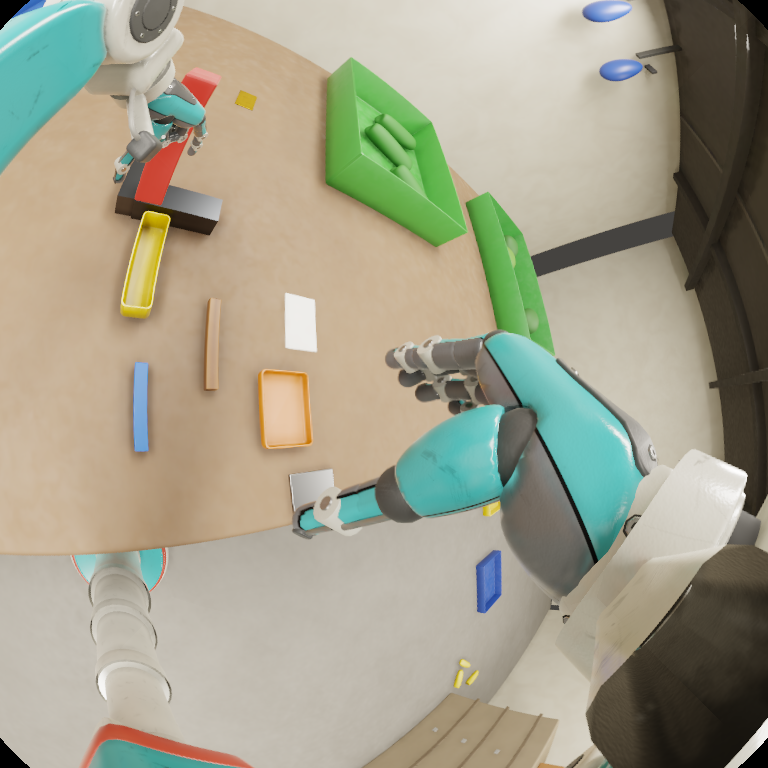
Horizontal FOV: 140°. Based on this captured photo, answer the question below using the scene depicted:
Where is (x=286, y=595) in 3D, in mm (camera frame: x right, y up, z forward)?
(-469, -1017, 1227)

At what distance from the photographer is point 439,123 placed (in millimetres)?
2004

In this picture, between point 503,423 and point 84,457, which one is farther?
point 84,457

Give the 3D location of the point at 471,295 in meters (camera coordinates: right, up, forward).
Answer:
(0.383, 0.387, 1.305)

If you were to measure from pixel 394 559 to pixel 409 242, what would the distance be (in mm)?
1780

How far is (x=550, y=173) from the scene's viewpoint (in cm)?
252.5

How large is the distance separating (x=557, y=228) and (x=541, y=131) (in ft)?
6.101

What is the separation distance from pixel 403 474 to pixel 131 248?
587mm

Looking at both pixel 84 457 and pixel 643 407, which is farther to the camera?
pixel 643 407

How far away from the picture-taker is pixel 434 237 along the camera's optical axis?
3.528 ft

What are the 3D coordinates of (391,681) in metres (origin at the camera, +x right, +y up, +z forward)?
(0.053, -2.083, 1.506)

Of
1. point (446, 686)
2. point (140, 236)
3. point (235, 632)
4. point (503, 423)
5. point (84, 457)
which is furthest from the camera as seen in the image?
point (446, 686)

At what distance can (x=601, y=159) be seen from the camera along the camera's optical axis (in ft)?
7.082

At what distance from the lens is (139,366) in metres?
0.364

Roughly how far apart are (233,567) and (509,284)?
1826 millimetres

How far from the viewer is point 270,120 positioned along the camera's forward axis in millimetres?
633

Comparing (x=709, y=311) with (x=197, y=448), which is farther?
(x=709, y=311)

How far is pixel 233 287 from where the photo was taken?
52.3cm

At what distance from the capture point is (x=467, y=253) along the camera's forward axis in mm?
1392

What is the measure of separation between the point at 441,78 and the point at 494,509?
3819 mm

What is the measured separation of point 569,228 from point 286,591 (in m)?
4.987

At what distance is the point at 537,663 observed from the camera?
289.2cm

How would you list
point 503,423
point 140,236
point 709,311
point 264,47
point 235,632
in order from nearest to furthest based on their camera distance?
1. point 503,423
2. point 140,236
3. point 264,47
4. point 235,632
5. point 709,311
